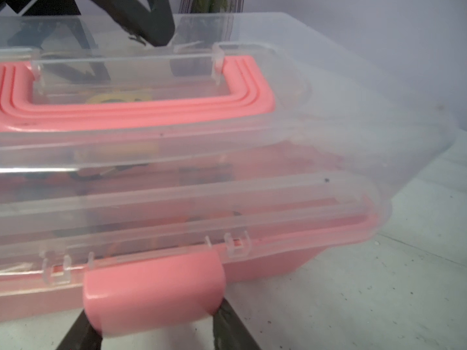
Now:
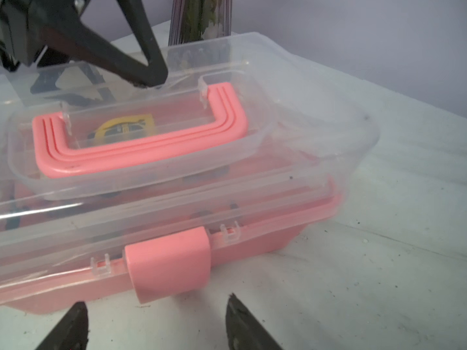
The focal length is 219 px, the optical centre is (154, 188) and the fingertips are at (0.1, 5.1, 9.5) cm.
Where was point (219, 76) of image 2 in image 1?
[239, 48]
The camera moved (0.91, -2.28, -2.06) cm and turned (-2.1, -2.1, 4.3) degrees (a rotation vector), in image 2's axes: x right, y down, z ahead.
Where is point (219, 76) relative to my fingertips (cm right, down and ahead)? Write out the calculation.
Same point in image 1: (239, 48)
Lens distortion: small
Corrected for the turn = (239, 48) rotated by (2.1, 2.1, -4.3) degrees = (239, 28)
Disparity in y = 28 - 76 = -48 px
Pixels from centre = 28 - 188 = -160 px
Depth = (focal length * move down - pixels from centre * move ahead) / disparity = (219 * (-2.28) - (-160) * (-2.06)) / (-48) = (-499.32 - 329.6) / (-48) = -828.92 / (-48) = 17.3 cm
Right of the camera ≈ 5.2 cm
Down from the camera ≈ -8.2 cm
Offset = (right, down, depth) - fingertips = (5.2, -8.2, 17.3) - (0.1, 5.1, 9.5) = (5.1, -13.3, 7.8) cm
Between the fingers? no
